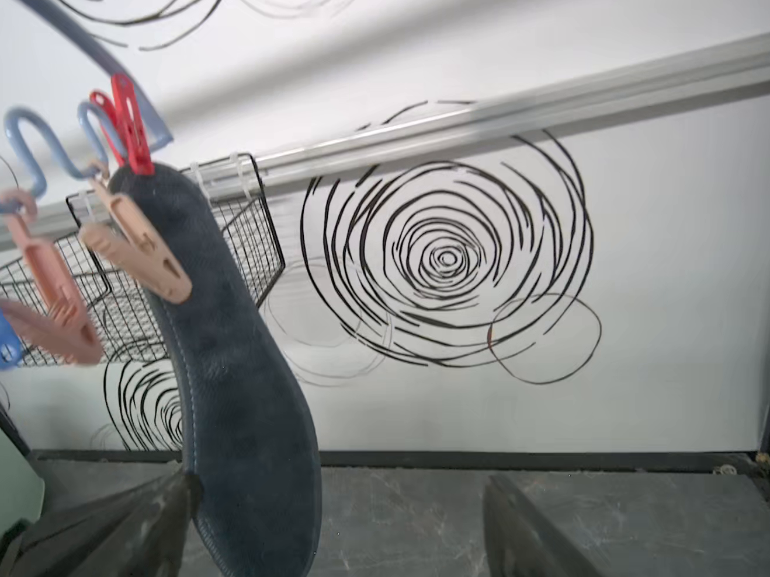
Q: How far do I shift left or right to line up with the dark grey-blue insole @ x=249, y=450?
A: left: 5.1 cm
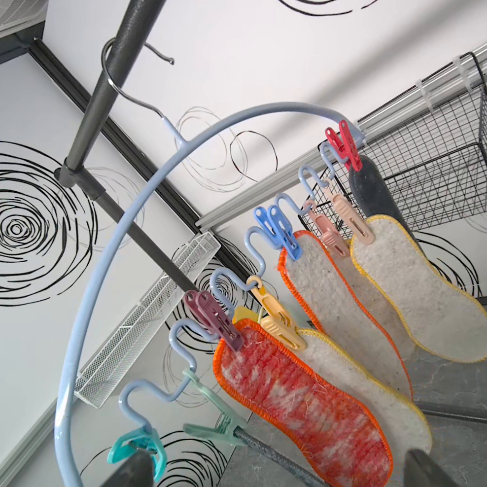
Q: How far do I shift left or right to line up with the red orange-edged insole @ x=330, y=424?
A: right: 3.9 cm
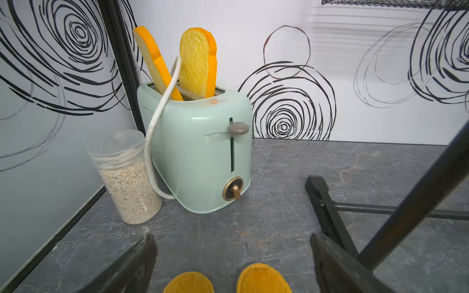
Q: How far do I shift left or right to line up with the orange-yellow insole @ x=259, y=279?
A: right: 3.1 cm
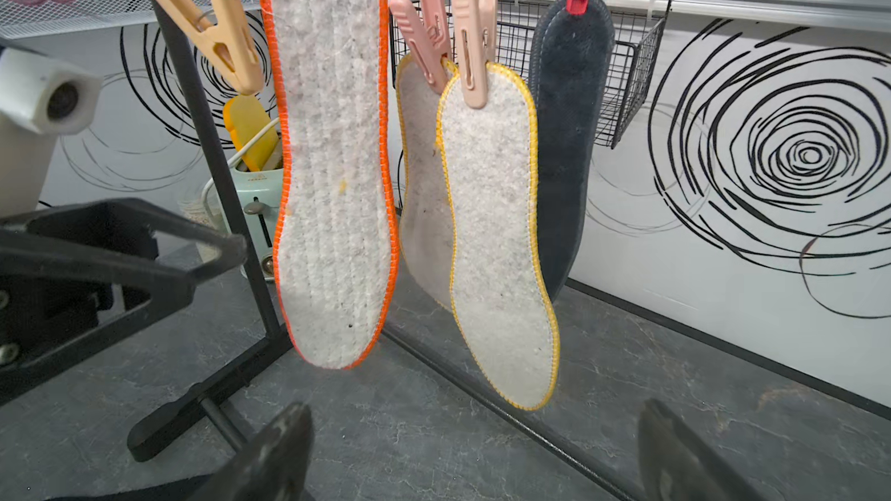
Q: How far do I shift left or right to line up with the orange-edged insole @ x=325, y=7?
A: left: 7.5 cm
